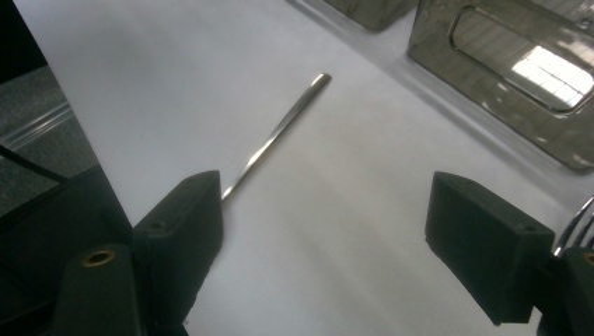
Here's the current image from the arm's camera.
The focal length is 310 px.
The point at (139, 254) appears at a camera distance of 6.4 centimetres.
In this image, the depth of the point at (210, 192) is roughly 8.7 centimetres.
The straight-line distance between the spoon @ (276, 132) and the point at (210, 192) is 14.0 centimetres.
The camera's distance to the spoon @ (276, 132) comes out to 22.3 centimetres.
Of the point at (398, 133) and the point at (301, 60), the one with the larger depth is the point at (301, 60).
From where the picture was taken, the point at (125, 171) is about 21.8 centimetres away.
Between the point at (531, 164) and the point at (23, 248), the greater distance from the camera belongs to the point at (23, 248).
